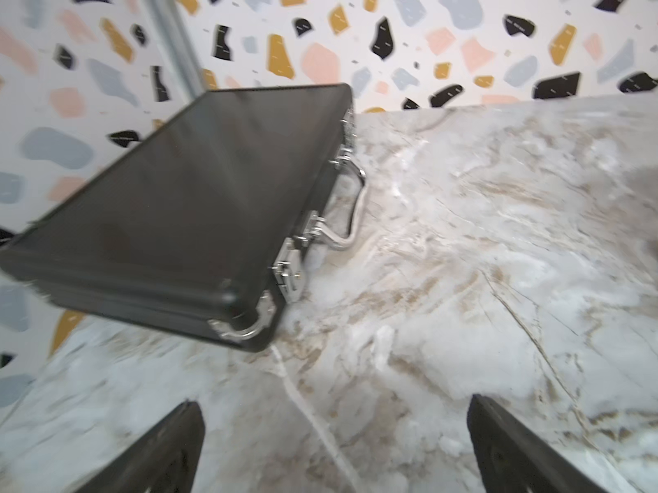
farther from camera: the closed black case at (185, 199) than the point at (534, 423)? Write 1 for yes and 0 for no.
1
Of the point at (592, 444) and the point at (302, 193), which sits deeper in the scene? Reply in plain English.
The point at (302, 193) sits farther back.
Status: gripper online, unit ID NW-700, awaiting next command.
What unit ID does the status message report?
NW-700
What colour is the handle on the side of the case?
Silver
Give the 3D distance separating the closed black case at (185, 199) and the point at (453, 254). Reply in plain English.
0.214 m or so.
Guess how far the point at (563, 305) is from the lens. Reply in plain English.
0.181 m from the camera.
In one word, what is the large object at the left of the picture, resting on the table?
Briefcase
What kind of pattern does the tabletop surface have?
Marbled, with veins
